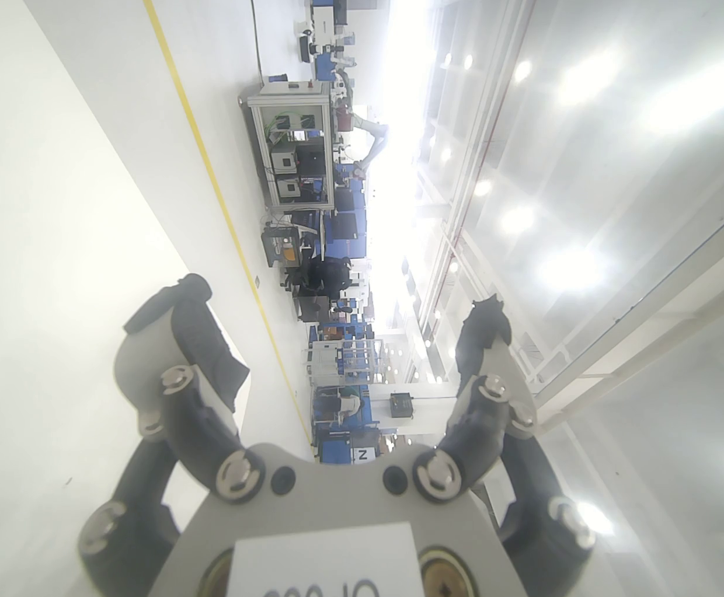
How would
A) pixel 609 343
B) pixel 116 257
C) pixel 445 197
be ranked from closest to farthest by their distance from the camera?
pixel 116 257 < pixel 609 343 < pixel 445 197

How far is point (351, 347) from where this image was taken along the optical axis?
20.792 feet

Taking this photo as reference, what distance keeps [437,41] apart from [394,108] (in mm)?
1275

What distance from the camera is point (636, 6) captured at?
2.933 m

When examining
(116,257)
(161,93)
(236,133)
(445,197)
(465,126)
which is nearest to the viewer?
(116,257)

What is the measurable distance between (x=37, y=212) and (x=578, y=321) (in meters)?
6.023

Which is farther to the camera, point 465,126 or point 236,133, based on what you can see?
point 465,126

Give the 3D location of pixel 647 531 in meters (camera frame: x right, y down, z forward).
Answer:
(4.521, 3.699, 4.498)

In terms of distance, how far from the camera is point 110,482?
0.345 meters

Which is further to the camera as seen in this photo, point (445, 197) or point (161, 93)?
point (445, 197)

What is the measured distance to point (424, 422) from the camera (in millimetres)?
6740

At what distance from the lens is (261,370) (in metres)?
2.937

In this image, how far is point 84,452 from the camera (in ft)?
1.010

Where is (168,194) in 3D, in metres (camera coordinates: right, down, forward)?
(-1.125, -0.607, 1.428)

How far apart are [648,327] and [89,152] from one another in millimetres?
5758

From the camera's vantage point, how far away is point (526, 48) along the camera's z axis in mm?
4188

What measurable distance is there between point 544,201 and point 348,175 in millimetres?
3333

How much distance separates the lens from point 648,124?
3115 mm

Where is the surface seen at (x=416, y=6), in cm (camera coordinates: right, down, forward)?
(95.2, -525.7, 467.6)

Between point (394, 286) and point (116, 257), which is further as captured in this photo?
point (394, 286)

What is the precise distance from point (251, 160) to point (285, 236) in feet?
2.798

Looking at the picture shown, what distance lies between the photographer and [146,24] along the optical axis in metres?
1.274

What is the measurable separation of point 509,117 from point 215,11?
4.795 m
